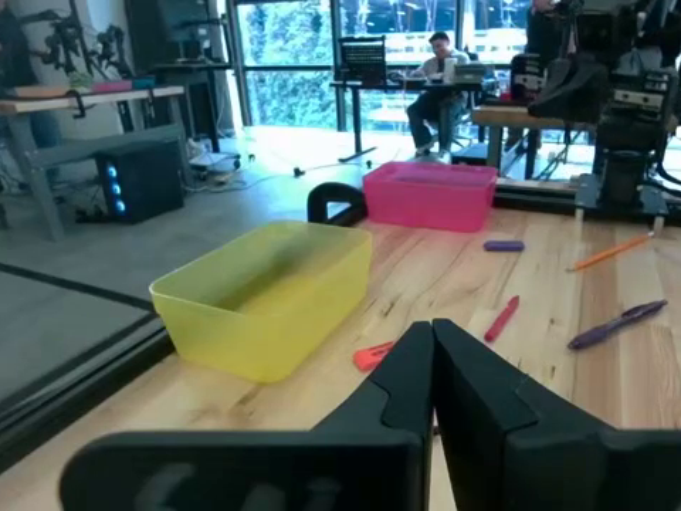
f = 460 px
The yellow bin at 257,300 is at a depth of 47.5 centimeters.
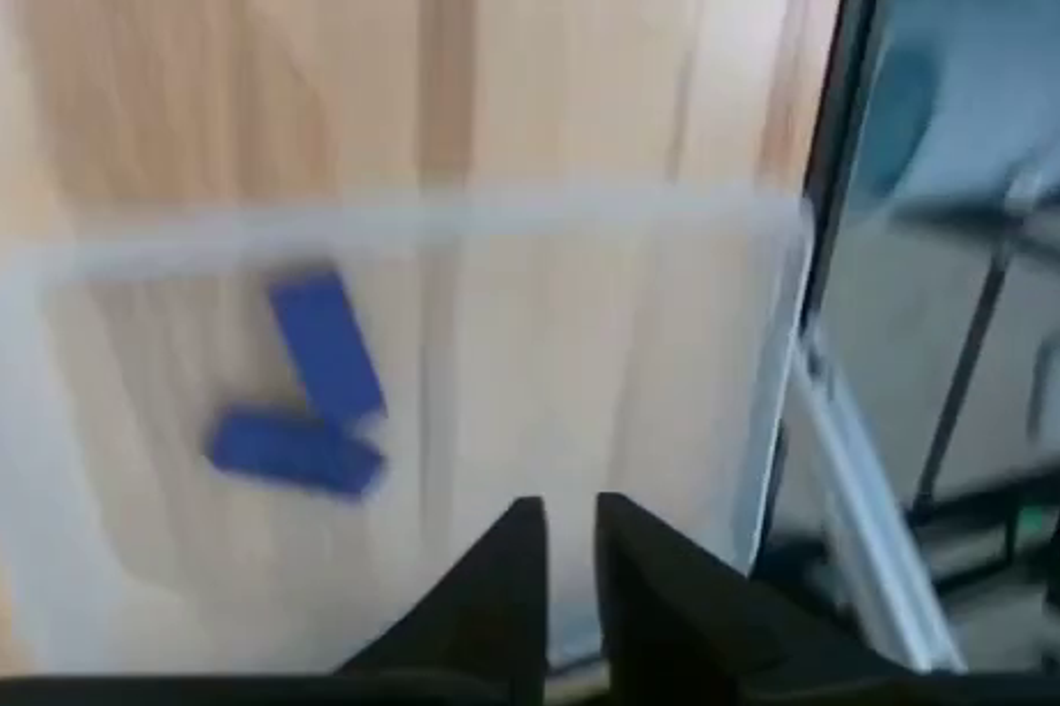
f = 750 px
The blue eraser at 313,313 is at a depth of 19.1 centimeters.
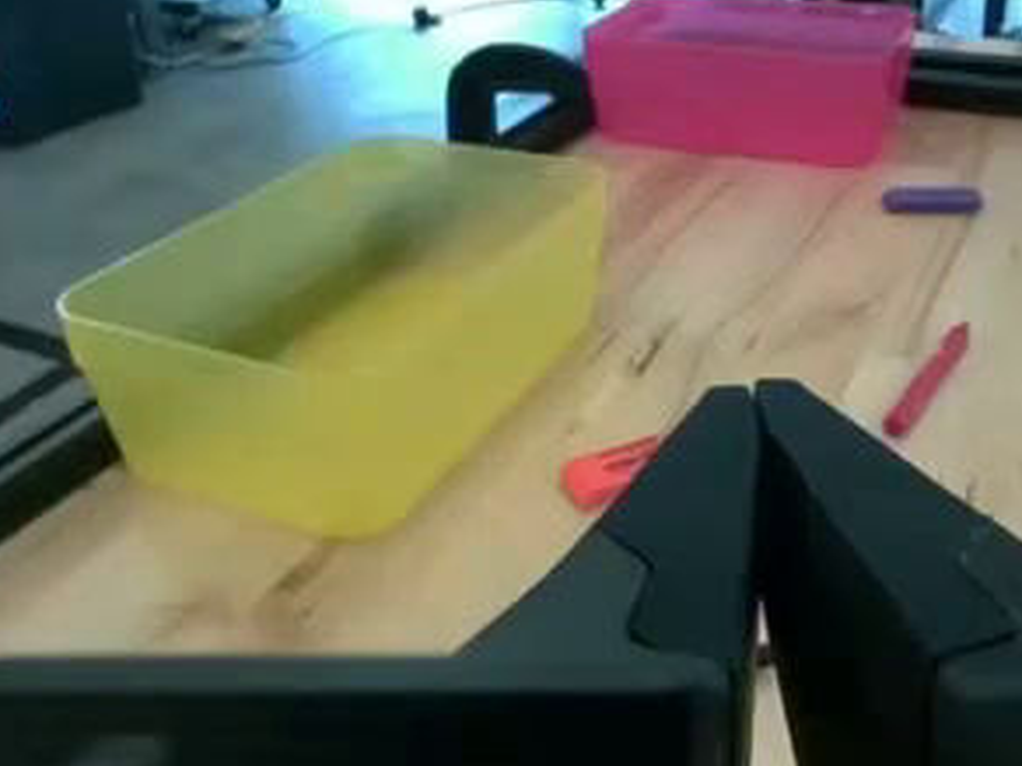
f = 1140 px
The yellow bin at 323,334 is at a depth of 47.5 centimeters.
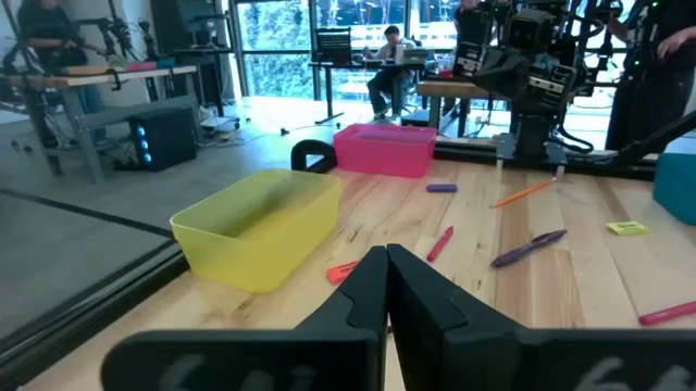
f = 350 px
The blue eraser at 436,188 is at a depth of 59.1 centimeters.
